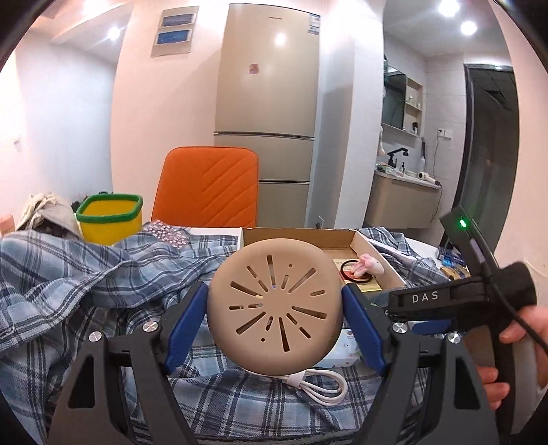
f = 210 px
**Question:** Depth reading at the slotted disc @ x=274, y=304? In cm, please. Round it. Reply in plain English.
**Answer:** Maybe 11 cm.

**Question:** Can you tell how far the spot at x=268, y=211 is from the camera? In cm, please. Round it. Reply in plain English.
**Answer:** 116 cm or so.

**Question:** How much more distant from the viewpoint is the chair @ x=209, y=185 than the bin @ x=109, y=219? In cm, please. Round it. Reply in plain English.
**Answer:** Approximately 35 cm.

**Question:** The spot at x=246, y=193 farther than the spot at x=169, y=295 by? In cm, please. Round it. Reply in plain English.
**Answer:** Roughly 38 cm farther from the camera.

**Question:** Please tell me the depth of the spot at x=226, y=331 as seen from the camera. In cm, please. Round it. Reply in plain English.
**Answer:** Approximately 10 cm.

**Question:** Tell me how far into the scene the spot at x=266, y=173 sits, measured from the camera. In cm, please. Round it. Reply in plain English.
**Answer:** Looks like 107 cm.

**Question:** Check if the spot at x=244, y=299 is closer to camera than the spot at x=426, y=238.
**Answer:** Yes

